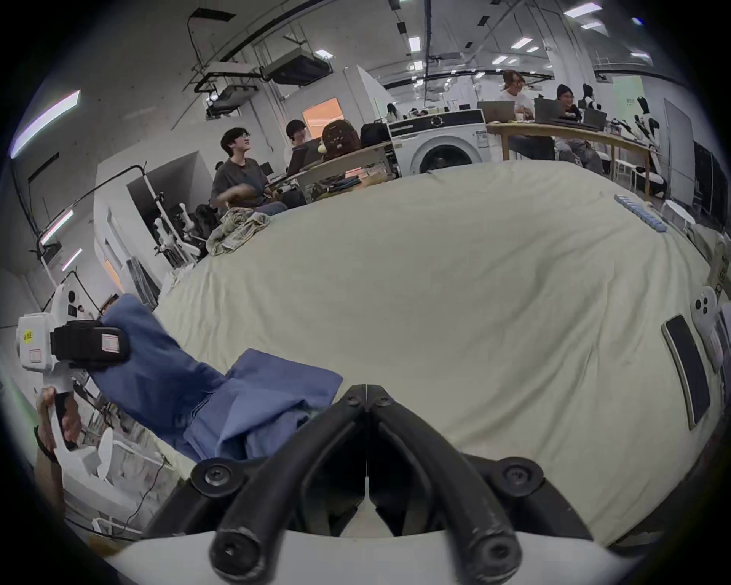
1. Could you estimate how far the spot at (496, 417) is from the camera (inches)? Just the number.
5.4
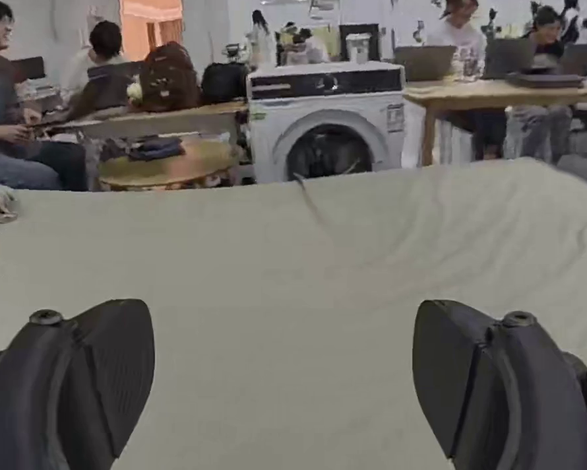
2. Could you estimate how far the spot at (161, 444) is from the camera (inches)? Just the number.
13.4
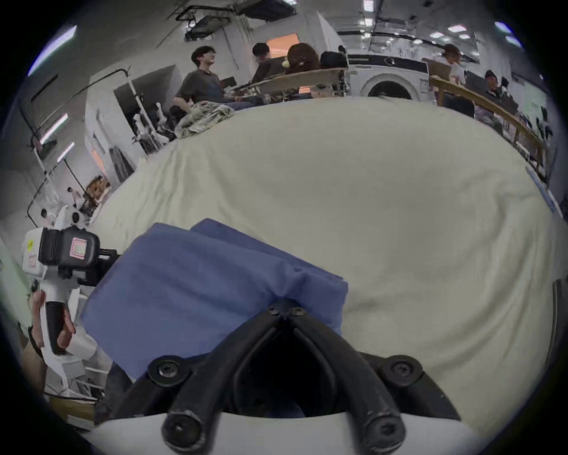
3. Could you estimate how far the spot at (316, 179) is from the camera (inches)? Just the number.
8.0
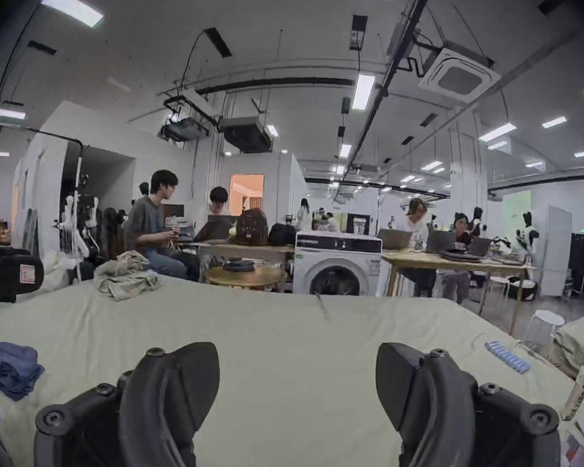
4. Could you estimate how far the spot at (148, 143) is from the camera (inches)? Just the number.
166.3
